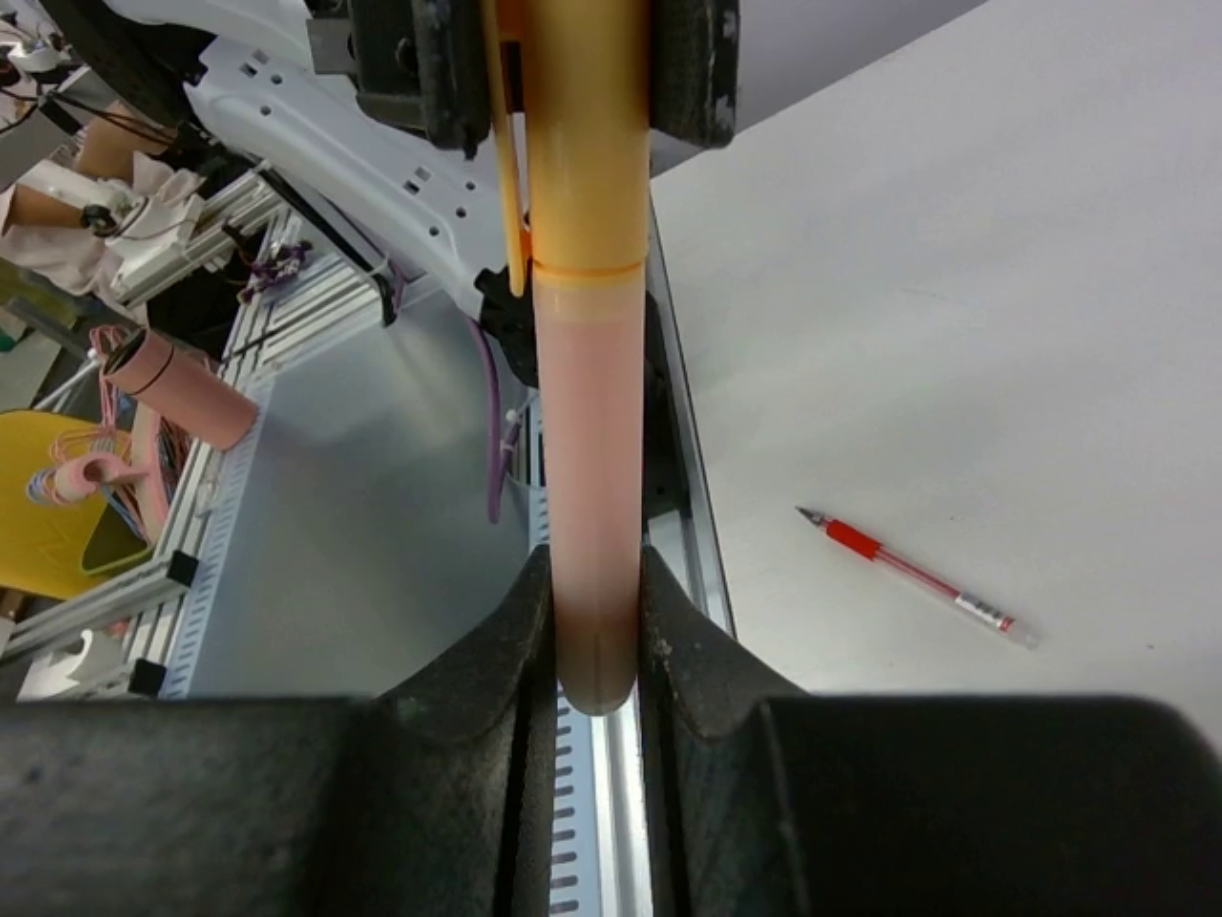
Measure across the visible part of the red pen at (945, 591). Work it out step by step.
Physical span ~ 13.3 cm
Endpoints: (799, 508), (1037, 643)
Apparent span = sqrt((1037 - 799)**2 + (643 - 508)**2) = 274 px
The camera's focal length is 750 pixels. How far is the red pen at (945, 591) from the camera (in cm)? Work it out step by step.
Distance = focal length * physical span / apparent span = 750 * 13.3 / 274 = 36.4 cm
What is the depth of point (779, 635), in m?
0.39
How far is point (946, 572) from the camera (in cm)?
36.4
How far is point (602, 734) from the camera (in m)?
0.41
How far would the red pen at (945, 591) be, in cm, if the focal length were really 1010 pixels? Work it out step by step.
Distance = focal length * physical span / apparent span = 1010 * 13.3 / 274 = 49.0 cm
